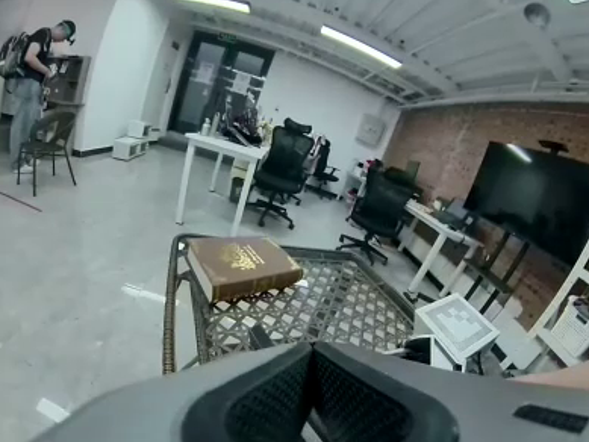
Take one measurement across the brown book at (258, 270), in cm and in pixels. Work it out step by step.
True size: about 22.9 cm
Opposite edges: (193, 270), (302, 270)
Size in pixels = 302 - 193 = 109 px
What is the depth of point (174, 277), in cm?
39.8
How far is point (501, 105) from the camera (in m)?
2.191
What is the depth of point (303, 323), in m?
0.442
